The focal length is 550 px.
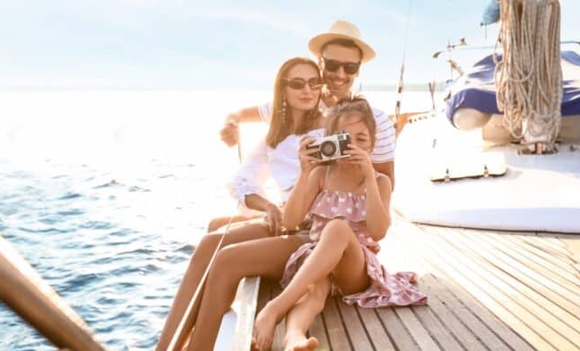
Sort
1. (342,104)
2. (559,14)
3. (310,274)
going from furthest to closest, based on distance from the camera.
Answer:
1. (559,14)
2. (342,104)
3. (310,274)

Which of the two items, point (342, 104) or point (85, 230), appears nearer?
point (342, 104)

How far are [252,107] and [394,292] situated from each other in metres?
1.45

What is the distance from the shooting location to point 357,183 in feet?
8.44

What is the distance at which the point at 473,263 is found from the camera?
332cm

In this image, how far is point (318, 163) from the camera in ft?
8.05

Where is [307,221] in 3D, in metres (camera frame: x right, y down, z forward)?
(0.09, 0.23, 2.72)

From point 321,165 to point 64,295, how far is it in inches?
186

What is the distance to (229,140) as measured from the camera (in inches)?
123

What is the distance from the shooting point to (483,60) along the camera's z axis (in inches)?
242

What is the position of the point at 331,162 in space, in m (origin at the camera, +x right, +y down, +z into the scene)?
(0.19, -0.06, 2.44)

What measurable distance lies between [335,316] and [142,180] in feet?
46.8

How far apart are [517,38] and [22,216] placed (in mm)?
9516

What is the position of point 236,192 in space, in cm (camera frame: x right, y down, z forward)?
(-30, 10, 312)

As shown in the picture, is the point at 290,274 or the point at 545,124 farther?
the point at 545,124

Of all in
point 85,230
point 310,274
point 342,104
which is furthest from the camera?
point 85,230

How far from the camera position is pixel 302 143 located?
8.08 feet

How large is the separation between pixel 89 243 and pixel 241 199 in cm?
627

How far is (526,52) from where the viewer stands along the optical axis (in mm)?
4830

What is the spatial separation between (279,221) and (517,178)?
2.72 meters

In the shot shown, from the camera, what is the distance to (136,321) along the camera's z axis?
5326 mm

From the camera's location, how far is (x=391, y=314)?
2456 mm

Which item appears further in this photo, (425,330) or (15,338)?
(15,338)
